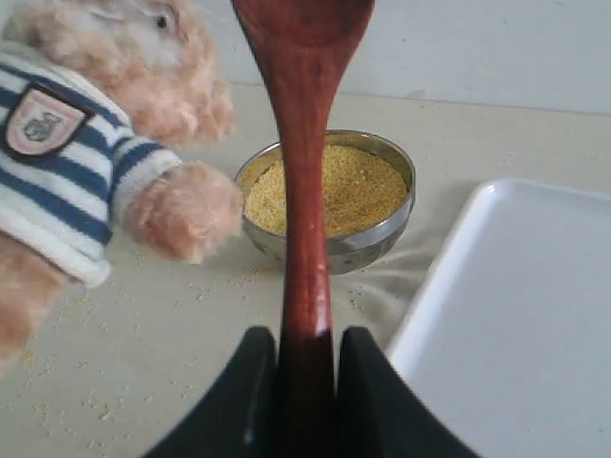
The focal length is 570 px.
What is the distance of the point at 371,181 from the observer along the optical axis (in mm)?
455

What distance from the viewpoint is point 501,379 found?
35.7cm

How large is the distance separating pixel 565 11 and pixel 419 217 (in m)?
0.234

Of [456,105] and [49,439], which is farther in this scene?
[456,105]

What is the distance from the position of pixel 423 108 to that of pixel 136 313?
365mm

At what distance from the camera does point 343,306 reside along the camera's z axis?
41.9cm

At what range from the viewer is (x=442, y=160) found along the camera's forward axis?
0.540m

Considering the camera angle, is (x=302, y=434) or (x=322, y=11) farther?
(x=322, y=11)

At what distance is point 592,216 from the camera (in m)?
0.453

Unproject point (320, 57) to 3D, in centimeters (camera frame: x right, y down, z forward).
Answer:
(0.3, -3.6, 12.1)

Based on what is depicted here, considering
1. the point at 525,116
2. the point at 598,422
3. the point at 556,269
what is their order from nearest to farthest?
the point at 598,422, the point at 556,269, the point at 525,116

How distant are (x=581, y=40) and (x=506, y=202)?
17.9cm

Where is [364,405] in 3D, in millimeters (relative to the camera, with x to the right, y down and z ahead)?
(9, 27, 87)

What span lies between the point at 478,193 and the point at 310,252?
1.317 feet

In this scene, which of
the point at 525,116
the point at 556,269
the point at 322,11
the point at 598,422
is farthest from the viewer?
the point at 525,116

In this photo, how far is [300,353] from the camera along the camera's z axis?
0.104 m

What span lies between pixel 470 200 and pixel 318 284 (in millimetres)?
395

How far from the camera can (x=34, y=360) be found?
42.0 cm

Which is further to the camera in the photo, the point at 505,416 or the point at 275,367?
the point at 505,416

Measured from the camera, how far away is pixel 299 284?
0.108 m

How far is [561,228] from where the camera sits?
44.9 centimetres

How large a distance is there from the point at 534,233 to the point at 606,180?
0.314 feet

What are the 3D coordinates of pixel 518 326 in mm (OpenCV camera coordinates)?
(142, 65, 385)
